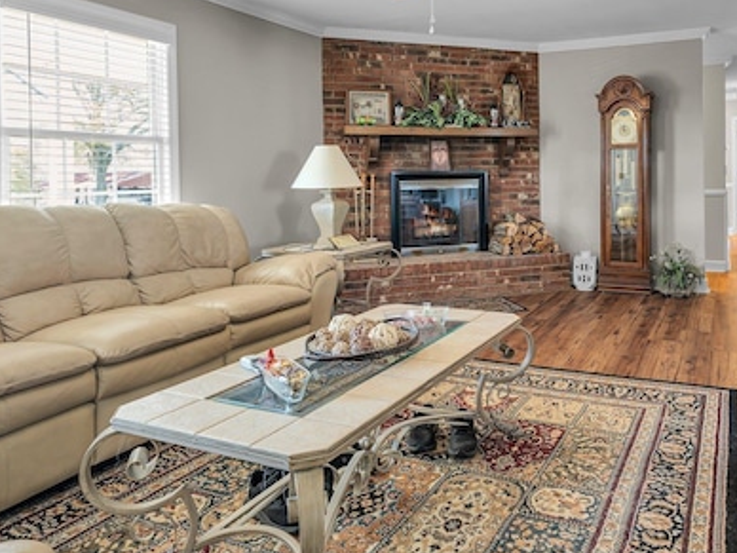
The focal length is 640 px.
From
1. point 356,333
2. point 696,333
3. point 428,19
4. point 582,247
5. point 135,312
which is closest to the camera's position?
point 356,333

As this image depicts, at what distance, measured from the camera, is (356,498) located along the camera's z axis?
2291mm

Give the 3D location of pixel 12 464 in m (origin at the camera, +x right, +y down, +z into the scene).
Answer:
(-1.21, 0.64, 2.37)

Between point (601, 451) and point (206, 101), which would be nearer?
point (601, 451)

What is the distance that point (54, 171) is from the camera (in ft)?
12.4

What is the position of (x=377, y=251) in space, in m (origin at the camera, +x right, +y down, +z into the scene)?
(0.08, -0.21, 5.38)

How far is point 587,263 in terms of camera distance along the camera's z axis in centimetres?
604

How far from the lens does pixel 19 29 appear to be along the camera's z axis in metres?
3.55

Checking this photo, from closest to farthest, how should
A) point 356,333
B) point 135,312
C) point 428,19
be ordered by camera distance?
point 356,333 < point 135,312 < point 428,19

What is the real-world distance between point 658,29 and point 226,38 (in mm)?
3722

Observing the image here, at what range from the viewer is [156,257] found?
3.71 m

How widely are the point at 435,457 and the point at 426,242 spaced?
3.69 meters

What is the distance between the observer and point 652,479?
90.4 inches

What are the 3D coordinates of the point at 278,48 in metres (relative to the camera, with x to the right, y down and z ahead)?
(-0.71, -1.82, 5.22)

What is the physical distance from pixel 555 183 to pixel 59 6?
4486mm

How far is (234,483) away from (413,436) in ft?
2.37

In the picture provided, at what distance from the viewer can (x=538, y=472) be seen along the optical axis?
2416 millimetres

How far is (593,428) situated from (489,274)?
10.6 ft

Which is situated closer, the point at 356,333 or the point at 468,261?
the point at 356,333

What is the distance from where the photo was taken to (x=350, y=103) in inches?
228

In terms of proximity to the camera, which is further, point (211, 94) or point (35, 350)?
point (211, 94)

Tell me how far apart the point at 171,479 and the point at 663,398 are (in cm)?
229

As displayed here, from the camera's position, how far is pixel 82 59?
386 centimetres
